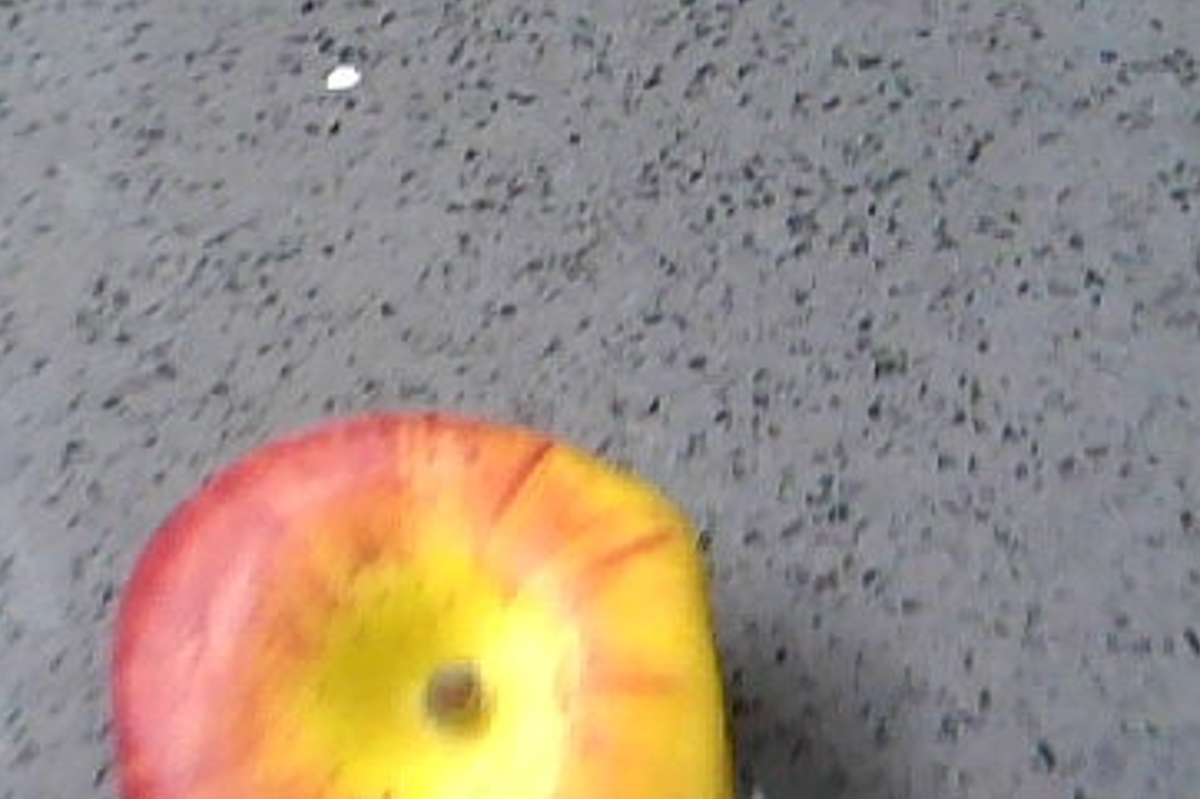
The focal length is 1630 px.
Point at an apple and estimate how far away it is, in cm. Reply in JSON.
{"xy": [422, 731], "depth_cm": 15.9}
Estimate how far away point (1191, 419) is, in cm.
23.5
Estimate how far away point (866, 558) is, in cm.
22.8
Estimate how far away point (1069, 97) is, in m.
0.251
